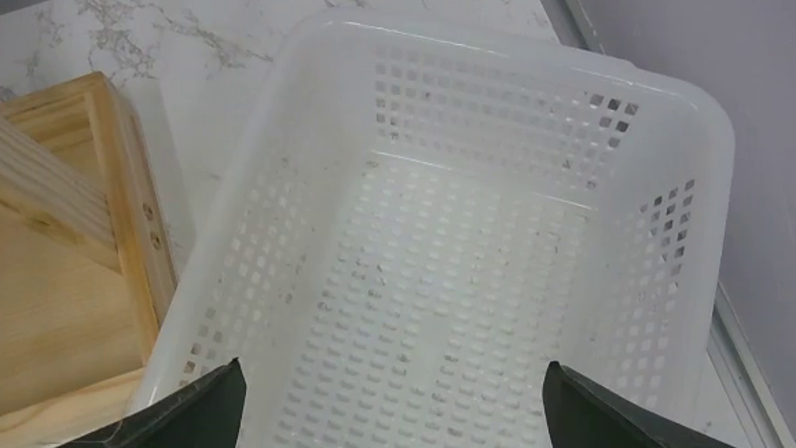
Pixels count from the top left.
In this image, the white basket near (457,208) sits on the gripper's right.
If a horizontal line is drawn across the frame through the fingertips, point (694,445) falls below it.
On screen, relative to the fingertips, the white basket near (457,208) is higher.
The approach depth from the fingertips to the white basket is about 23.0 cm.
